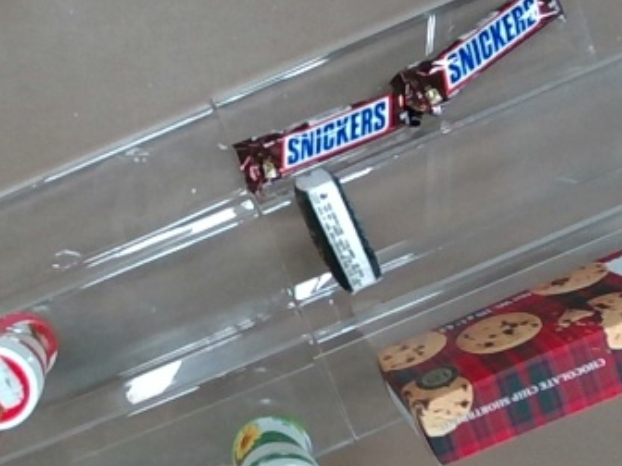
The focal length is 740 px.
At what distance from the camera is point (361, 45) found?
56.5cm

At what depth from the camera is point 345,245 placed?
47.2 cm

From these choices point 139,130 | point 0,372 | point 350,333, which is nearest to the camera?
point 0,372

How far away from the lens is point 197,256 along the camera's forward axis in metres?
0.57

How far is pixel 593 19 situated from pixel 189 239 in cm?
34.8

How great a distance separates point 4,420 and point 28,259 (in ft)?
0.59

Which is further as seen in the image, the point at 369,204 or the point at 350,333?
the point at 369,204

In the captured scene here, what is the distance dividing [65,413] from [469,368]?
31.3cm

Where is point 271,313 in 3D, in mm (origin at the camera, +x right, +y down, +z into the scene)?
(-32, 64, 582)

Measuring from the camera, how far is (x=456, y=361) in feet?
1.33

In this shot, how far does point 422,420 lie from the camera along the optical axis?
0.38m

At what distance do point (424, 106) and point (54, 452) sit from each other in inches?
13.38

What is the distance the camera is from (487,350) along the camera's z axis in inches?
15.97

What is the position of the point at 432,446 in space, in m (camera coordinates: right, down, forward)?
(0.061, 0.109, 0.384)

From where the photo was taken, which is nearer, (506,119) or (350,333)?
(350,333)

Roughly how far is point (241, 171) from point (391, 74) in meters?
0.14

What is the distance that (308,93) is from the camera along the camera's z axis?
0.56 metres

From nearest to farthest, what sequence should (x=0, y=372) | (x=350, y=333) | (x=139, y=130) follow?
(x=0, y=372), (x=350, y=333), (x=139, y=130)

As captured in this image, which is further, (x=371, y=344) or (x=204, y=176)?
(x=204, y=176)

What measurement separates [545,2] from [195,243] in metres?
0.30

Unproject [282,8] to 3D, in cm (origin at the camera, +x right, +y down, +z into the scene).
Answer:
(-2.2, -16.9, 55.5)

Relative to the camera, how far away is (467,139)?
585 mm

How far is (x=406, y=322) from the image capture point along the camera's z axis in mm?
546
